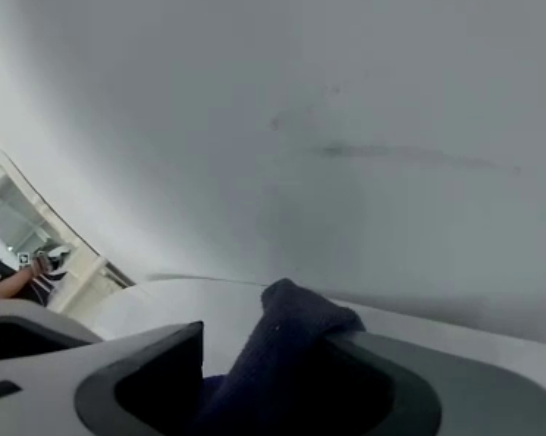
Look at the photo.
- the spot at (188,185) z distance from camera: 143 mm.
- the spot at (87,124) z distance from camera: 143 mm.
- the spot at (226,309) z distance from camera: 210 mm.
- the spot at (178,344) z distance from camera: 67 mm.
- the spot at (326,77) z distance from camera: 66 mm.
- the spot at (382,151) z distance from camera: 76 mm.
